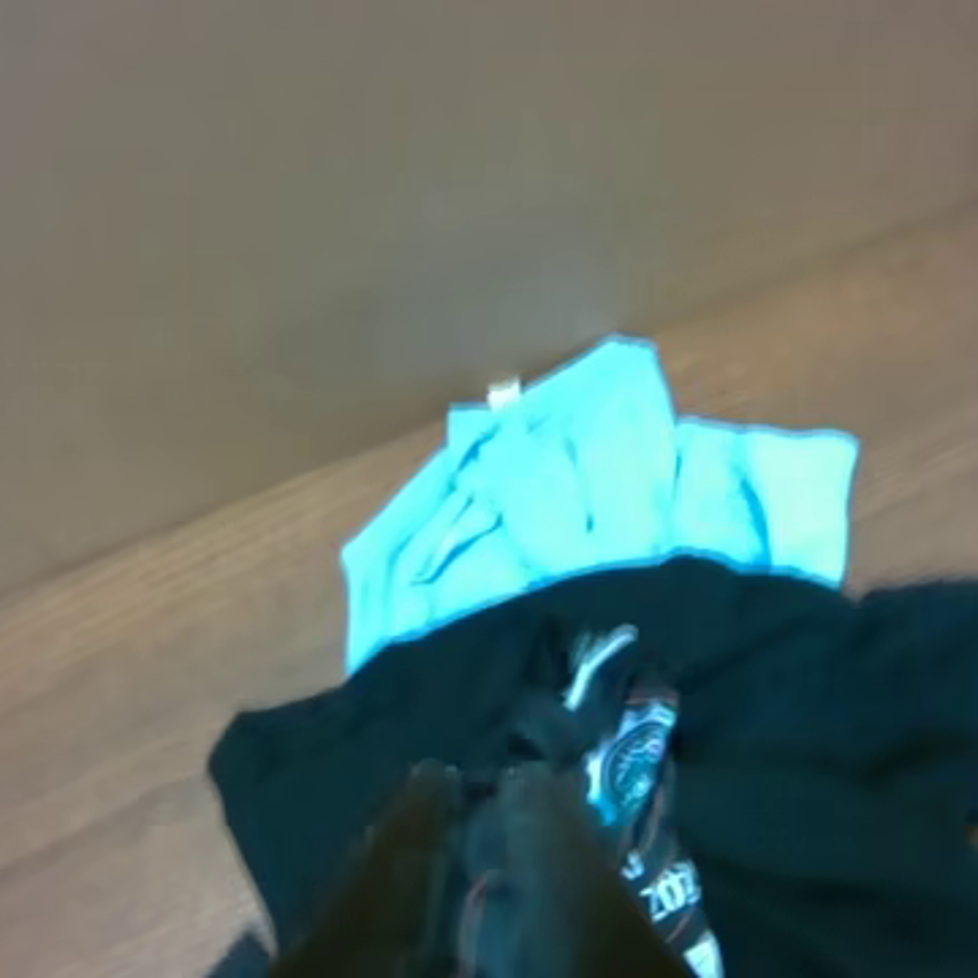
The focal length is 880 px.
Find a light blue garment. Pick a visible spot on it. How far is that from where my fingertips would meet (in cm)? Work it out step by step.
Where the fingertips would meet: at (476, 809), depth ≈ 9.5 cm
Light blue garment: at (574, 484), depth ≈ 50.4 cm
Forward = object depth - fingertip depth = 50.4 - 9.5 = 40.9 cm
Right of the fingertips ≈ 5.5 cm
Down from the fingertips ≈ -3.5 cm
Total distance = √(forward² + right² + down²) = √(40.9² + 5.5² + (-3.5)²) = 41.4 cm
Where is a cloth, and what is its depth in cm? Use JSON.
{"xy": [851, 756], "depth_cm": 39.5}
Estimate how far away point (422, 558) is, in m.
0.492
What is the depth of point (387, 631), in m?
0.474
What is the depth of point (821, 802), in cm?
37.9
